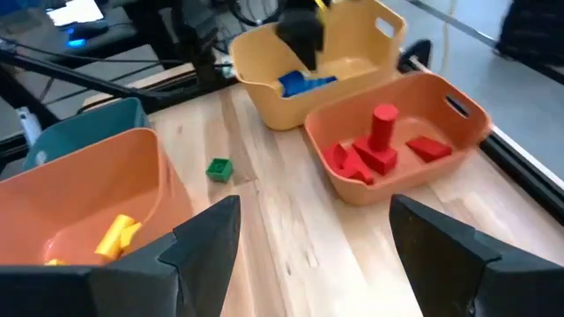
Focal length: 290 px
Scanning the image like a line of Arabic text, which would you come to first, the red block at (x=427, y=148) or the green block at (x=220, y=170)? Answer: The red block
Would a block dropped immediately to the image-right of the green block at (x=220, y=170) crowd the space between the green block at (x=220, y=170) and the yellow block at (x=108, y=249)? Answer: No
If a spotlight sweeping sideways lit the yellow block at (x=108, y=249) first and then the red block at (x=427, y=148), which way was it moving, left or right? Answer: Right
